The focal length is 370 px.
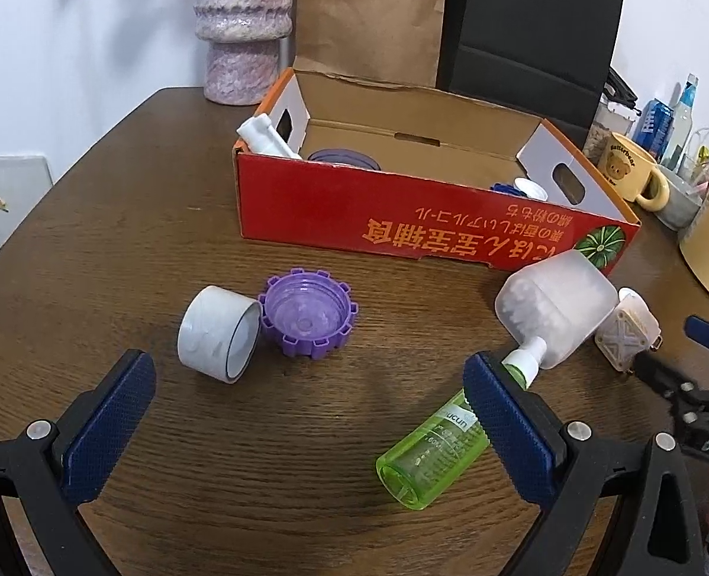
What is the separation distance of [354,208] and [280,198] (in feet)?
0.156

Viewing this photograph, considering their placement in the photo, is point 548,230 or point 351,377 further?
point 548,230

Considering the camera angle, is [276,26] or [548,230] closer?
[548,230]

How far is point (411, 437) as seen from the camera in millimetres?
148

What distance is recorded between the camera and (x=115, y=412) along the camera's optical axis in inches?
2.93

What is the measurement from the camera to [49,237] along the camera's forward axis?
8.42 inches

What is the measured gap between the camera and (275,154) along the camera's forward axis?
0.208 metres

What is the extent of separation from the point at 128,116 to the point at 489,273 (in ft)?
1.512

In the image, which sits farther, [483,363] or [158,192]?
[158,192]

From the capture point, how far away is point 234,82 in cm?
39.4

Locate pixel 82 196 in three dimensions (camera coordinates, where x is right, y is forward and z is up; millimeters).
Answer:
(-242, 253, 76)

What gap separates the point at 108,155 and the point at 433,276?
0.344 meters

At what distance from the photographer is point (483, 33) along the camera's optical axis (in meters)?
0.357

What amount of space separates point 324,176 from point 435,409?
147mm

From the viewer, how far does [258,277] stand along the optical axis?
22.9cm

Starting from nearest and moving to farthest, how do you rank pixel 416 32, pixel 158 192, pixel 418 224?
pixel 418 224
pixel 158 192
pixel 416 32

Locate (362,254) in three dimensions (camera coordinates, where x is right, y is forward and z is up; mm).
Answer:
(6, 258, 23)

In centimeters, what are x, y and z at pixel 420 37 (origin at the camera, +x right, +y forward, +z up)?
(9.8, 39.5, 32.4)

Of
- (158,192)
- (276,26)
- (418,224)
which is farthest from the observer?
(276,26)

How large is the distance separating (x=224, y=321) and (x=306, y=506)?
0.092m

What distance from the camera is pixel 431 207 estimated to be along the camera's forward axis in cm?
22.5

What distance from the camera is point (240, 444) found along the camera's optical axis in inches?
6.16

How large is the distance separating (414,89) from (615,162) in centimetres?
34.2
